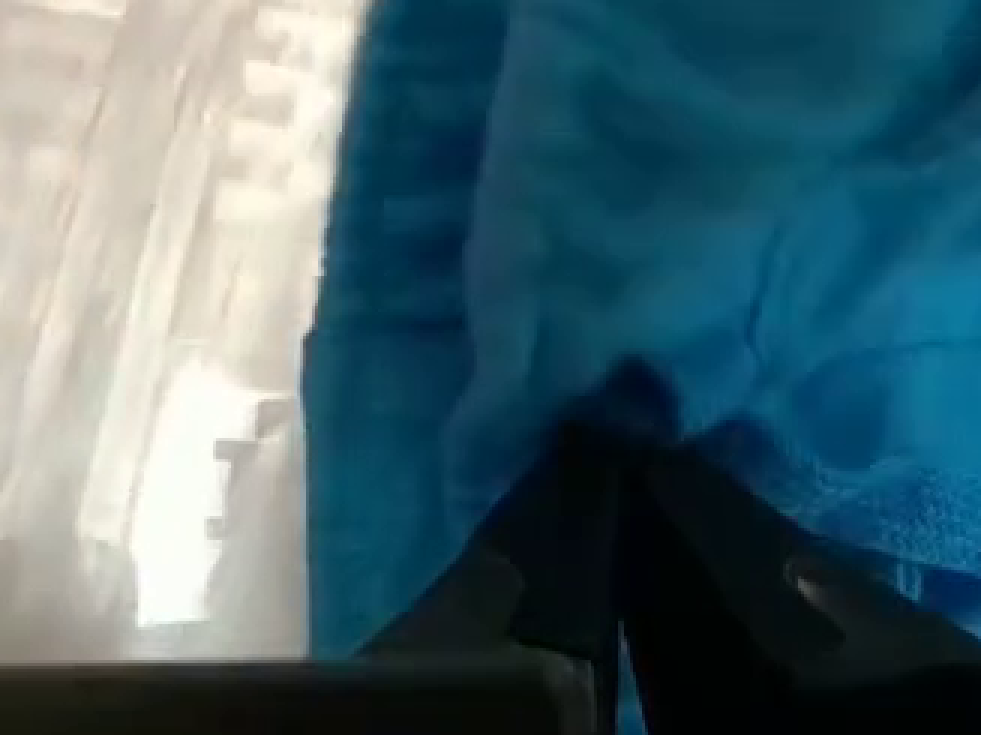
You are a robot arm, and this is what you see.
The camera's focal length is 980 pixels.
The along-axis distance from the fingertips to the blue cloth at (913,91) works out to 25 mm.
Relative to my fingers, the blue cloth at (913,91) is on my right.
